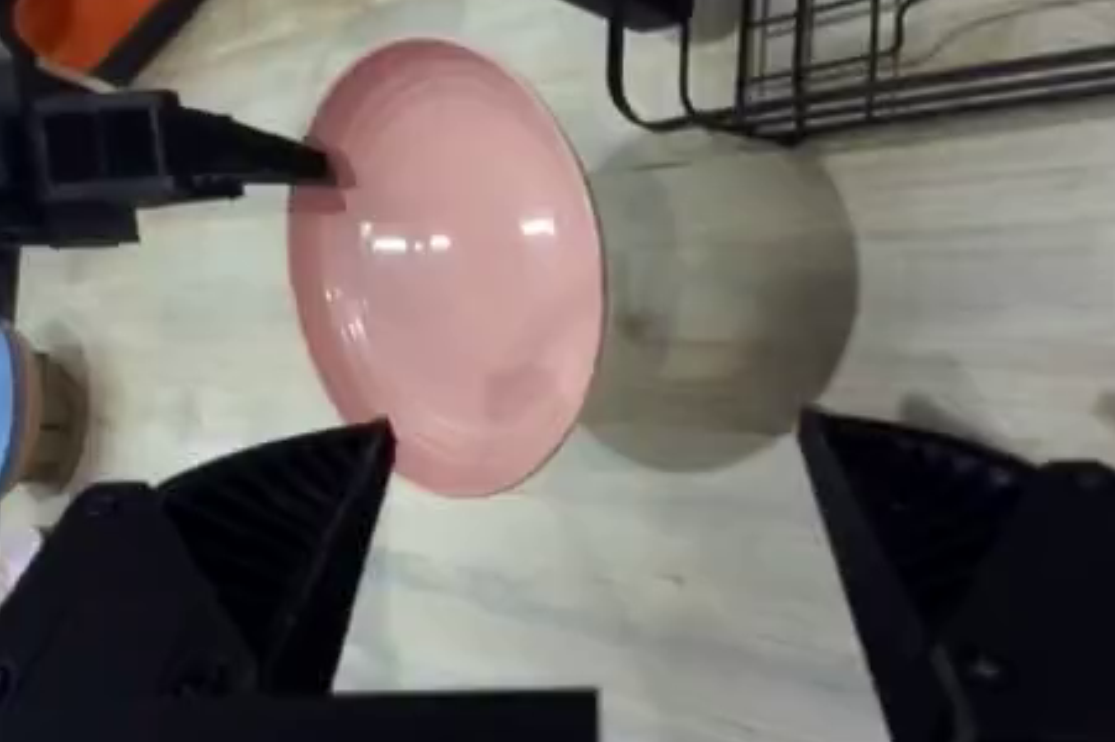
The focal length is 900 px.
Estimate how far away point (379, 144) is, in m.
0.358
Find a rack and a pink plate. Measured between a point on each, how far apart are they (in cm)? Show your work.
Rack: at (915, 18), depth ≈ 39.7 cm
Pink plate: at (443, 253), depth ≈ 35.1 cm
Offset in the image plane ≈ 22.8 cm
Depth offset = 39.7 - 35.1 = 4.6 cm
Total distance = √(offset in the image plane² + depth offset²) = √(22.8² + 4.6²) = 23.3 cm
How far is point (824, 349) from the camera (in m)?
0.411
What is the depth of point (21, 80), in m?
0.327
